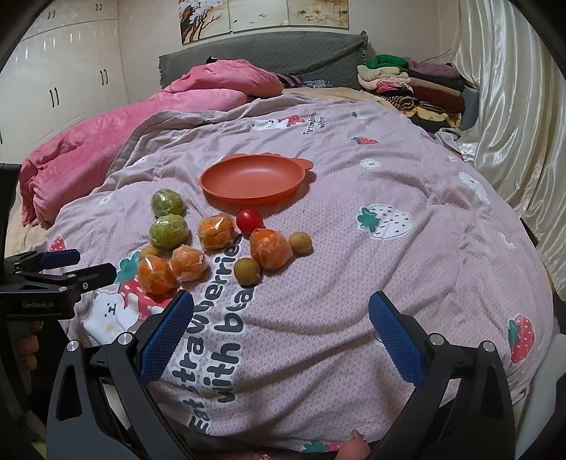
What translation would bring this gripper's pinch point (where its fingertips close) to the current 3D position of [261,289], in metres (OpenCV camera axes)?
(-0.018, 0.014, 0.063)

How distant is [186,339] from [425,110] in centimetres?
186.0

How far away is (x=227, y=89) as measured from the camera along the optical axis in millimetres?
811

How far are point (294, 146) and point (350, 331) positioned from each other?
1.184 ft

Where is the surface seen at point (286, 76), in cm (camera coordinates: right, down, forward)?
(5.2, -129.5, 145.7)

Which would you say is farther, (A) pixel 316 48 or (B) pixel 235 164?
(A) pixel 316 48

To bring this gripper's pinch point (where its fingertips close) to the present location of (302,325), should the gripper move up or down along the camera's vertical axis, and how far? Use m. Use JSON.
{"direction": "down", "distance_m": 0.036}

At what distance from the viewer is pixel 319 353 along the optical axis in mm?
144

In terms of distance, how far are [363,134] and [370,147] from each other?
0.123 m

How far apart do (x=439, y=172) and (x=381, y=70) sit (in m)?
1.543

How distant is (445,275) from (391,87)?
1637mm

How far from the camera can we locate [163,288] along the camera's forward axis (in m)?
0.187

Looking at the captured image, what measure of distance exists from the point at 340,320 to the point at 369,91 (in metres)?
1.919

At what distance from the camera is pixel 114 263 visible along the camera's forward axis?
0.708 feet

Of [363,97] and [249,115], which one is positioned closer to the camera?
[249,115]

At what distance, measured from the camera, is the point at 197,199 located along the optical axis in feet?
0.990

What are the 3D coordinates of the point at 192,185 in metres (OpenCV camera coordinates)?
(-0.142, -0.076, 0.323)

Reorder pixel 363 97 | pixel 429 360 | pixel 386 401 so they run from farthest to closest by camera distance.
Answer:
pixel 363 97
pixel 386 401
pixel 429 360

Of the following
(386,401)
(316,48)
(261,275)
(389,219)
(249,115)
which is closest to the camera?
(386,401)

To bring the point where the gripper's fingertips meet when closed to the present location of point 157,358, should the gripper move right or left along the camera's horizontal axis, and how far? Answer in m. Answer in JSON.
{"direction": "left", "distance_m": 0.049}

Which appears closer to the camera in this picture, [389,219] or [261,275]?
[261,275]

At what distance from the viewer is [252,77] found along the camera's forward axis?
0.884 metres

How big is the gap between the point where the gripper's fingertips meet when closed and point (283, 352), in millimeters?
59

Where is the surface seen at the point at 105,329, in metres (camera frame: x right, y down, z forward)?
(-0.196, 0.108, 0.165)

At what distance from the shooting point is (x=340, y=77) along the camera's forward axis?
158.4 centimetres

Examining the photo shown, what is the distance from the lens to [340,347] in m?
0.146

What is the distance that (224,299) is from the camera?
0.188 meters
